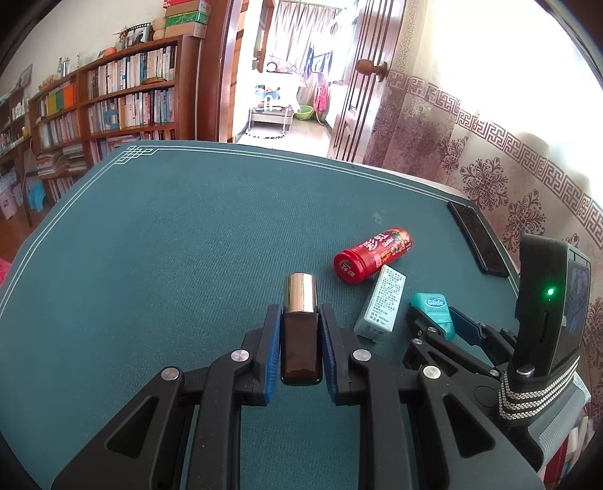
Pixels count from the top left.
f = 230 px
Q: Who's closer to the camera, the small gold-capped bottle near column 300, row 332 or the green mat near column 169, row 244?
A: The small gold-capped bottle.
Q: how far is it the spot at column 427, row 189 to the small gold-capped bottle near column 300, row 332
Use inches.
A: Roughly 15.9 inches in a straight line.
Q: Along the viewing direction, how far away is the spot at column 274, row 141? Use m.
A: That's 2.677 meters.
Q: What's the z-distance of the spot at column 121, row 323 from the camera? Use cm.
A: Estimated at 14.2 centimeters.
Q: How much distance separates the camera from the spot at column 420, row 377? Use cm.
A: It's 6.3 centimeters away.
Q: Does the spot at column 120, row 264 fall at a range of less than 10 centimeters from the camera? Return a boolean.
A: false
